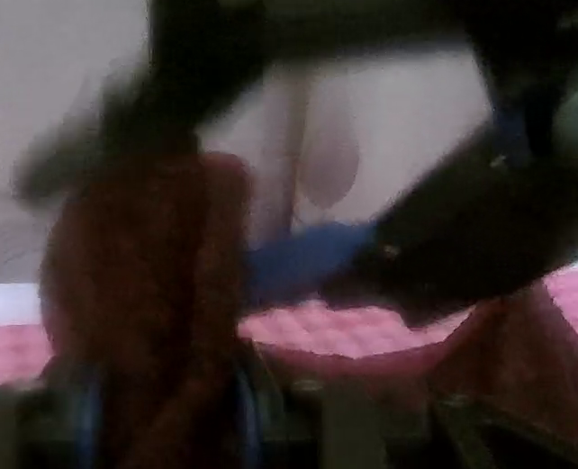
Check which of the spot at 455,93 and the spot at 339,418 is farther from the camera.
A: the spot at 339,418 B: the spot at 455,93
B
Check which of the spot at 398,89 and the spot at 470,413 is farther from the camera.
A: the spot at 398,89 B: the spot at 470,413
A
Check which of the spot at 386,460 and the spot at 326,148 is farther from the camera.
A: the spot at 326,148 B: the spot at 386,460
A
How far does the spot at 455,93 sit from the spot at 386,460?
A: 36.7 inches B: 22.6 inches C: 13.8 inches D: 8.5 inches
B
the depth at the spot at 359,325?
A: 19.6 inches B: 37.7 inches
A
